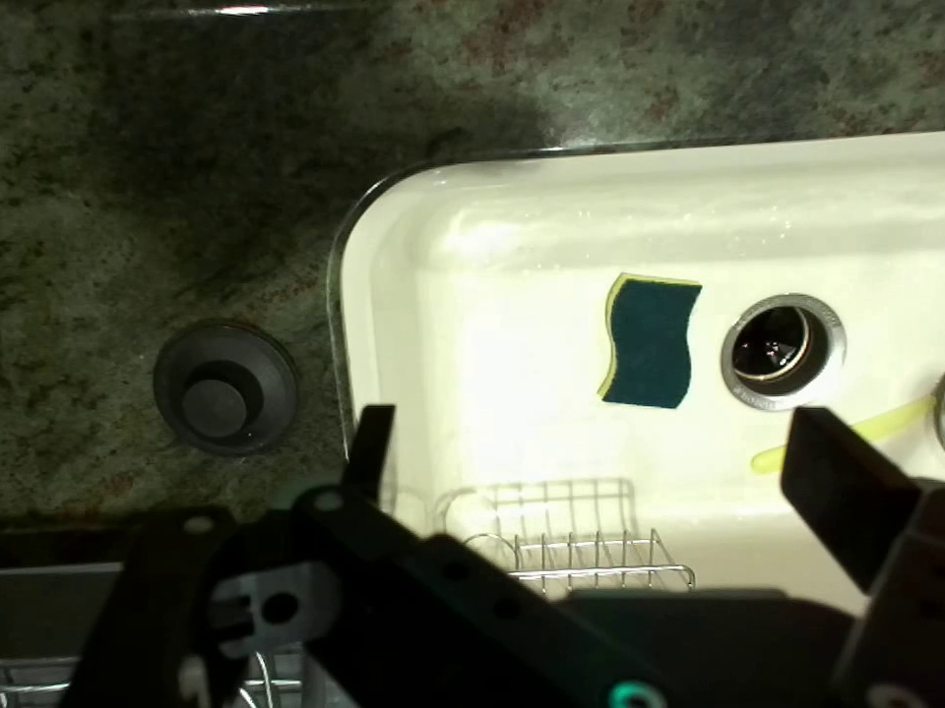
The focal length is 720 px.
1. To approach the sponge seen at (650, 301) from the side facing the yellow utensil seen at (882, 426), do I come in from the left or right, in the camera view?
Right
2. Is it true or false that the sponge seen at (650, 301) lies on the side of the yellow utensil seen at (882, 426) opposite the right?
True
